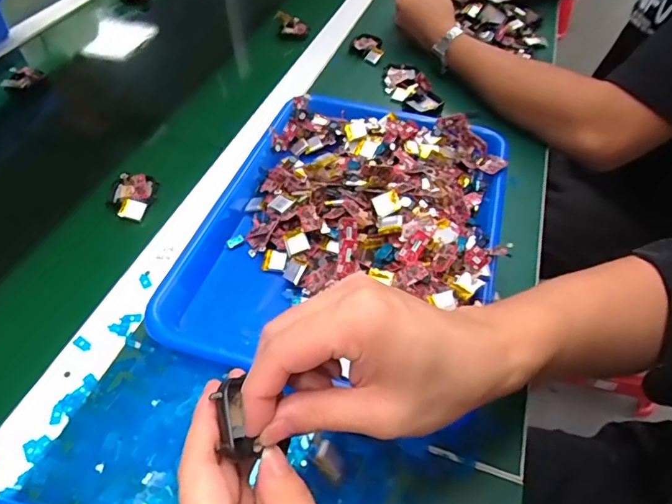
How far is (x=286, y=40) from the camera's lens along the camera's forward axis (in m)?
0.697

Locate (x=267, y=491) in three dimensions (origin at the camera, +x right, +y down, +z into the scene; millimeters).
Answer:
(-30, 107, 222)

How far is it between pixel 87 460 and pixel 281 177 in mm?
263

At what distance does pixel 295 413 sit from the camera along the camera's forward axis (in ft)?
0.757

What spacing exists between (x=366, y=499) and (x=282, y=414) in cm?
12.2

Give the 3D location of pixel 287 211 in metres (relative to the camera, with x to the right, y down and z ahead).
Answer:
(-0.042, -0.036, 0.422)

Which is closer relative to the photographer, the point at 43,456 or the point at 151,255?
the point at 43,456

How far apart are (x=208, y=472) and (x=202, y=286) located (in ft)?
0.687

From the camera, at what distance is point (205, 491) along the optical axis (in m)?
0.202

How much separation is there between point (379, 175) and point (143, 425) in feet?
0.863

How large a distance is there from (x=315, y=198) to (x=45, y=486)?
0.916 feet

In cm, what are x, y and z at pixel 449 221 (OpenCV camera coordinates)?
(9.8, -2.6, 40.8)

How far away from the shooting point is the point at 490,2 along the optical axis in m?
0.710

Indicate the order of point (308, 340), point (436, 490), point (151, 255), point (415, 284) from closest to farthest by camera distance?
point (308, 340), point (436, 490), point (415, 284), point (151, 255)

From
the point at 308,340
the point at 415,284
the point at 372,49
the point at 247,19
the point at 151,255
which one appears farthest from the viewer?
the point at 247,19

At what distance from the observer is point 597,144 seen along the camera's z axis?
1.583 ft

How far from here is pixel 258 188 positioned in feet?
1.506

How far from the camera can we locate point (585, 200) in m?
0.700

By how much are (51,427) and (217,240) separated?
184mm

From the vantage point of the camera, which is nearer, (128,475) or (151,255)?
(128,475)

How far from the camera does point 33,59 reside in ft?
3.581

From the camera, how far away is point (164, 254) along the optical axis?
1.414ft

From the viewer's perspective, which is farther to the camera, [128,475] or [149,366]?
[149,366]
